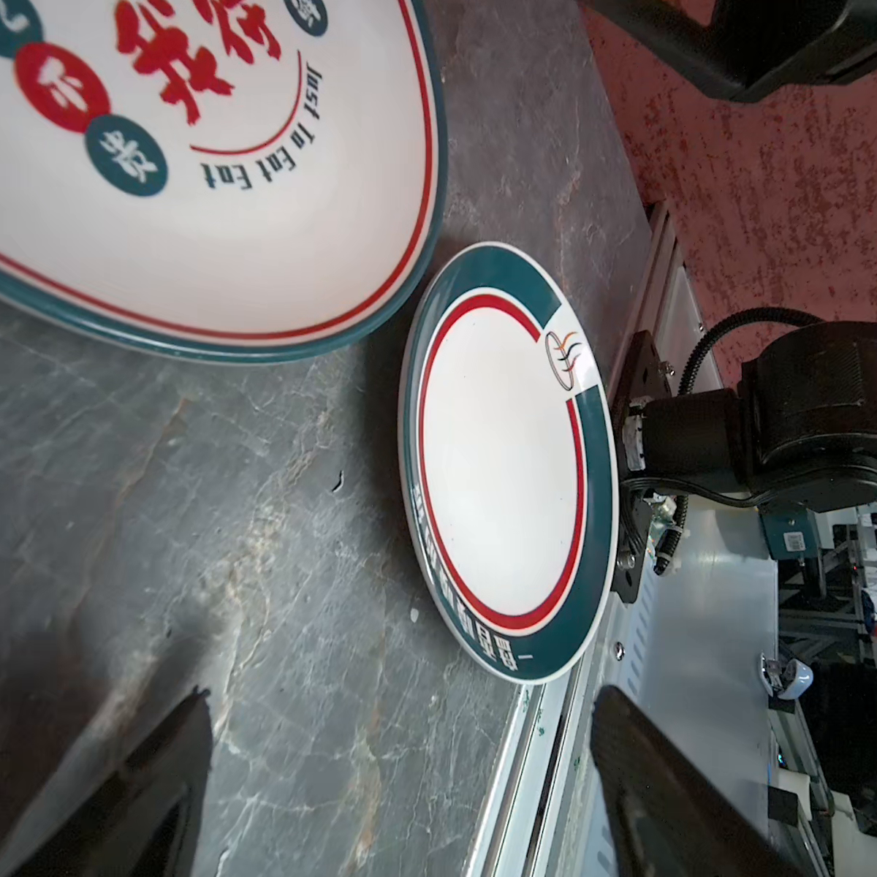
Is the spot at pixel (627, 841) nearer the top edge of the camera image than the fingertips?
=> No.
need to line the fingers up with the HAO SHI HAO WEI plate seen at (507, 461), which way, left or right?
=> To center on the HAO SHI HAO WEI plate seen at (507, 461), the arm must translate right.
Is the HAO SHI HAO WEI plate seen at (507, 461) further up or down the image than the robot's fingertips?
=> In the image, the HAO SHI HAO WEI plate seen at (507, 461) appears further up.
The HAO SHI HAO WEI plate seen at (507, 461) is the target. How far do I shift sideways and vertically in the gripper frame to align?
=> The alignment correction needed for the HAO SHI HAO WEI plate seen at (507, 461) in the tool frame is 4.9 cm to the right and 2.7 cm down.
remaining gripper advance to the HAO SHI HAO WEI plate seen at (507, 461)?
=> The HAO SHI HAO WEI plate seen at (507, 461) lies ahead of the gripper tips, along the gripper axis, by 13.9 cm.
